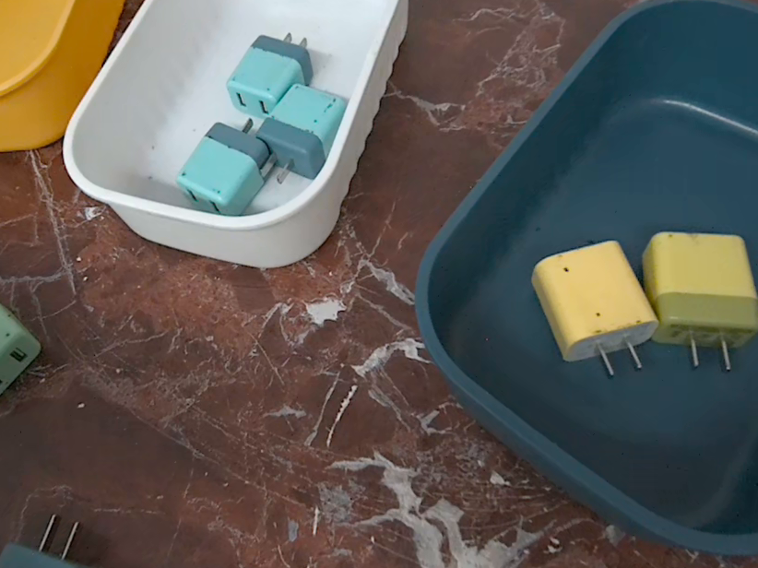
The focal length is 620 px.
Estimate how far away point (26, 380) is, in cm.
35.7
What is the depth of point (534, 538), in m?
0.274
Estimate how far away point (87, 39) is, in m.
0.439
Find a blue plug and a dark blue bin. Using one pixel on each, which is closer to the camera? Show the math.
Blue plug: pixel (275, 67), depth ≈ 40.5 cm
Dark blue bin: pixel (736, 121), depth ≈ 35.0 cm
Compare the depths: 35.0 < 40.5
Answer: dark blue bin
